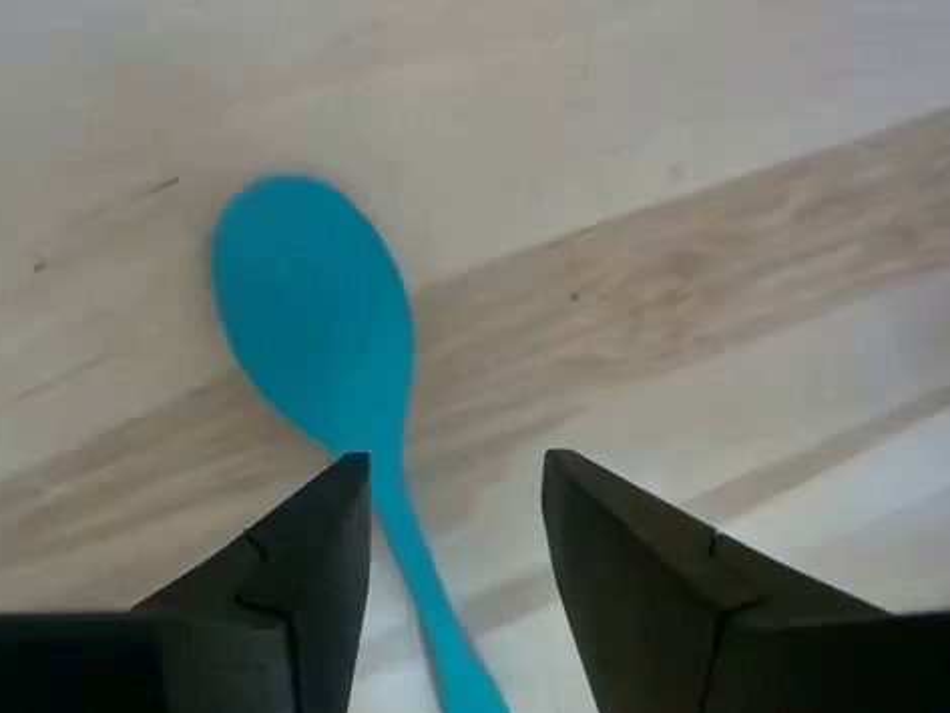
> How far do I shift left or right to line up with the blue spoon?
left by 1.2 in
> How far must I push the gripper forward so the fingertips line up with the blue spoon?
about 1.6 in
